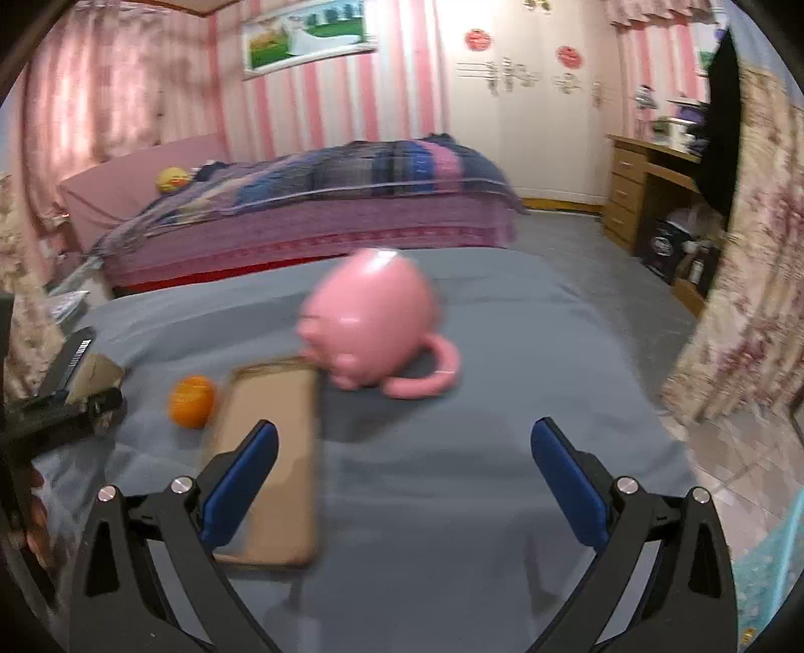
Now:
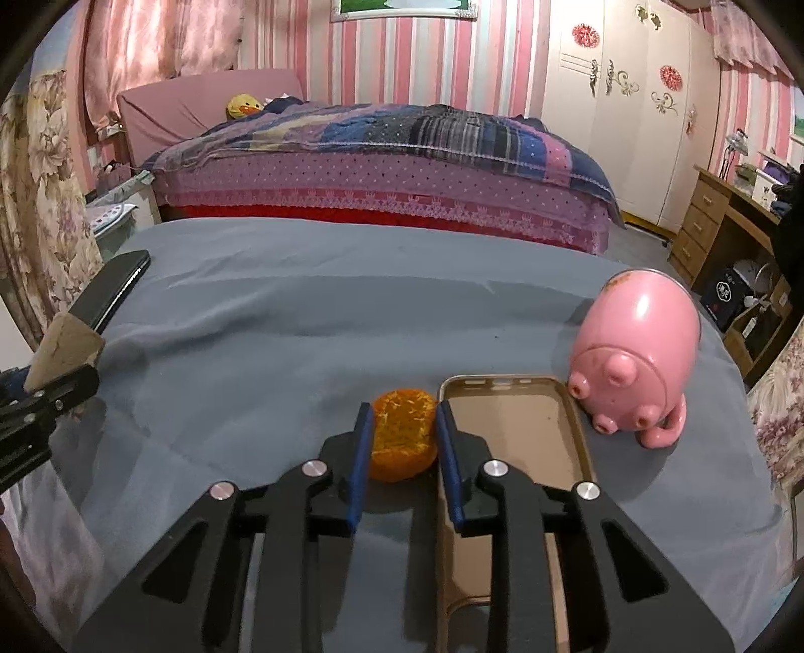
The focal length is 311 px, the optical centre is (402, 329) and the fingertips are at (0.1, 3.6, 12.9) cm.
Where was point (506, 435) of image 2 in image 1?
[262, 401]
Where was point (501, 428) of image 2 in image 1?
[262, 397]
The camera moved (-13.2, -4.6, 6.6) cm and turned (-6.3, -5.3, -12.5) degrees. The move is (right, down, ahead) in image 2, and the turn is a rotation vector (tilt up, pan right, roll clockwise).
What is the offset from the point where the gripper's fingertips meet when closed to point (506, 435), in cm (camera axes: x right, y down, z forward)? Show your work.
In image 1: (262, 401)
Lens distortion: too large to triangulate
Depth ≈ 13.9 cm
Right of the camera ≈ 5.0 cm
Down from the camera ≈ 5.1 cm
Offset = (right, down, depth) - fingertips = (5.0, 5.1, 13.9) - (0.1, 3.6, 12.9) = (4.9, 1.5, 1.0) cm
Between the fingers? maybe
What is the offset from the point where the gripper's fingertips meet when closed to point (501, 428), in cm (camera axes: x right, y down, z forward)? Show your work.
In image 1: (262, 397)
Lens distortion: too large to triangulate
Depth ≈ 14.1 cm
Right of the camera ≈ 4.8 cm
Down from the camera ≈ 4.8 cm
Offset = (right, down, depth) - fingertips = (4.8, 4.8, 14.1) - (0.1, 3.6, 12.9) = (4.7, 1.2, 1.2) cm
Between the fingers? maybe
